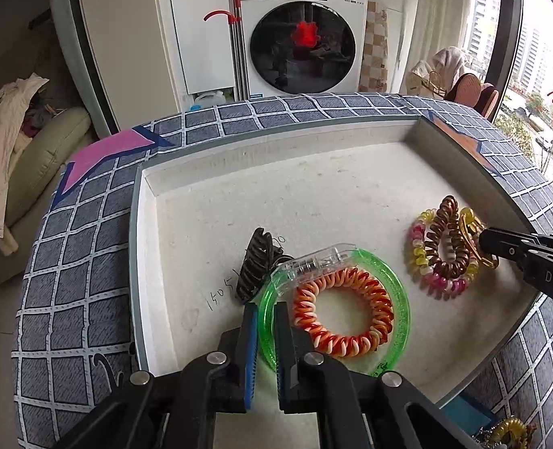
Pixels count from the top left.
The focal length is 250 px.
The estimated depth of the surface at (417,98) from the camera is 13.7 in.
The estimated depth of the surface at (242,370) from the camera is 2.7 in.
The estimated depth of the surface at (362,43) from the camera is 37.6 in.
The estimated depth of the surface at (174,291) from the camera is 5.5 in.
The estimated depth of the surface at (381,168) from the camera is 8.4 in.
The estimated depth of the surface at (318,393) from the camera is 2.4 in.
